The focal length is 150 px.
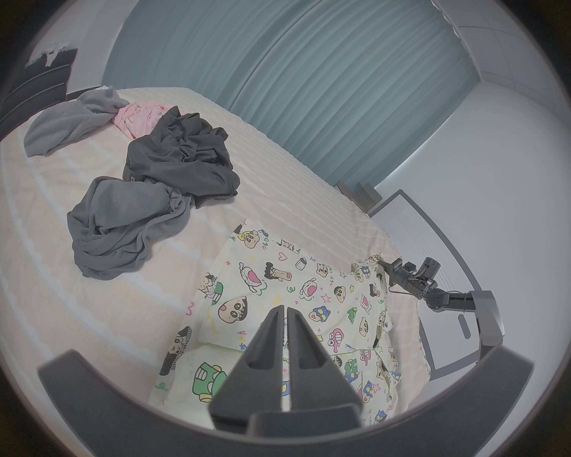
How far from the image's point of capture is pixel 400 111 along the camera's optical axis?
3.378 feet

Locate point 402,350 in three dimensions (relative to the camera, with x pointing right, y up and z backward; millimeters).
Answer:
(451, -467, -399)

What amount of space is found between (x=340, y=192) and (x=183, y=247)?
161.5 cm

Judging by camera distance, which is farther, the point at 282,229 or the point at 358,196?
the point at 358,196

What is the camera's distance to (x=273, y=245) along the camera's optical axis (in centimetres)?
34.2

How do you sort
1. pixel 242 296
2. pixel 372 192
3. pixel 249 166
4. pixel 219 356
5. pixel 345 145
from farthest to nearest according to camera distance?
pixel 372 192 > pixel 345 145 > pixel 249 166 > pixel 242 296 > pixel 219 356

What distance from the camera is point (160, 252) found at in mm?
186

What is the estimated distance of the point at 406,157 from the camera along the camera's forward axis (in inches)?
53.47

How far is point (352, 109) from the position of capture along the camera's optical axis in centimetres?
108.9

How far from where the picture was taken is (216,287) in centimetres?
20.2

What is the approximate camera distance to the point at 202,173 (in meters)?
0.24

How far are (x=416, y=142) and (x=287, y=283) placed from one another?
2.00 metres

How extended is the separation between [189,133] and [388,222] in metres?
1.55

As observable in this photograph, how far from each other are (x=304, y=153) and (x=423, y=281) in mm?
1400

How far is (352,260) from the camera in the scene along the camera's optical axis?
1.919 feet

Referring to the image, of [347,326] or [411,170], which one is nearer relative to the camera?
[347,326]

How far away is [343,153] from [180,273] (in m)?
1.64

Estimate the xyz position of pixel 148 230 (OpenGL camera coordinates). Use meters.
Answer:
(-0.179, -0.002, -0.162)

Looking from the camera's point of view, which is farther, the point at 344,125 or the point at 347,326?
the point at 344,125

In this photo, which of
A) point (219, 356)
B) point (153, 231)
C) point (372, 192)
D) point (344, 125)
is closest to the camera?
point (219, 356)

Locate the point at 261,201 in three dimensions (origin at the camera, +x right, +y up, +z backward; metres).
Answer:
(-0.068, 0.079, -0.440)

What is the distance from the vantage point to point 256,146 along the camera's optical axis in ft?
2.42

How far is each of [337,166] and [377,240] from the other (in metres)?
0.98
